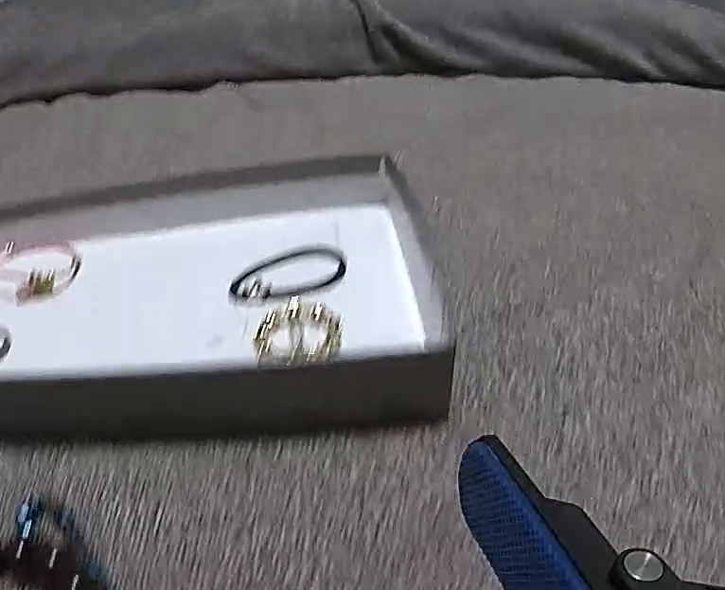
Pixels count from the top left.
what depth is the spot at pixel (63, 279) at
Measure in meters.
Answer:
Around 0.320 m.
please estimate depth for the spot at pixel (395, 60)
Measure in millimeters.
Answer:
Around 675 mm.
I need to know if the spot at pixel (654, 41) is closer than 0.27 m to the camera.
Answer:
No.
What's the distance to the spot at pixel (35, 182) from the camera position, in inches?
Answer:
Around 18.5 in.
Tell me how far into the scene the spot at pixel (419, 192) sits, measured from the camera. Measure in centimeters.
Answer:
Around 39.4 cm.
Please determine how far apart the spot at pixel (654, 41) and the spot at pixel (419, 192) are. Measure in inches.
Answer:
Around 19.7 in.
